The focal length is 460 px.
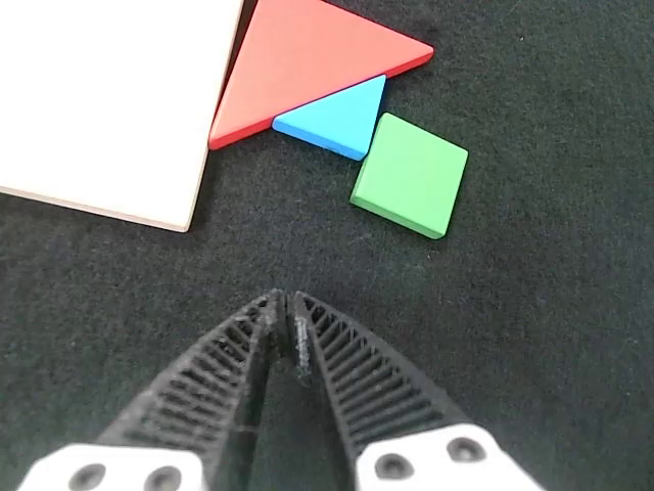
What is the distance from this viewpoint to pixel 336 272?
0.519 feet

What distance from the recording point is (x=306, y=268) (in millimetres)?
156

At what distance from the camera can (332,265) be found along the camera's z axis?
15.8 cm

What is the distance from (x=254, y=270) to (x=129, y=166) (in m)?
0.05

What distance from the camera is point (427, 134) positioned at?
173 millimetres

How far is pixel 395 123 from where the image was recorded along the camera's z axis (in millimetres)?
171

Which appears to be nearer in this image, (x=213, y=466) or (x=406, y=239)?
(x=213, y=466)

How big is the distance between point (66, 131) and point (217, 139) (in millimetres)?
45

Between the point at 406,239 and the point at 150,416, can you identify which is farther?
the point at 406,239

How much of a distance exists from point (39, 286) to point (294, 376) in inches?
3.14

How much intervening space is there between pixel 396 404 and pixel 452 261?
91mm

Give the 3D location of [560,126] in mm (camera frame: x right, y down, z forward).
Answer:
(100, -47, 195)

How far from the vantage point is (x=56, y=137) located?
0.14m

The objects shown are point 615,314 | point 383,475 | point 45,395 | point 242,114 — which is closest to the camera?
point 383,475

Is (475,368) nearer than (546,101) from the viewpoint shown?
Yes

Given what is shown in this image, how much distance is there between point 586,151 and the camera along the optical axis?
0.20 meters

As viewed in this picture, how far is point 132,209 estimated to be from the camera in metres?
0.14

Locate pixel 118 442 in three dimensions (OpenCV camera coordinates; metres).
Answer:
(-0.034, 0.034, 0.078)

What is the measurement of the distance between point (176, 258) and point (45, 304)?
38 millimetres

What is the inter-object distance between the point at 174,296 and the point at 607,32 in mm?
222

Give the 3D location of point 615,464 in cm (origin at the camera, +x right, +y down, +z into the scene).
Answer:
(10.8, 8.3, 16.9)

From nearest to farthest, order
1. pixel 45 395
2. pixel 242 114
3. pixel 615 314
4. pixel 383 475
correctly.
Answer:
pixel 383 475 < pixel 45 395 < pixel 242 114 < pixel 615 314

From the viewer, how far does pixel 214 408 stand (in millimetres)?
86
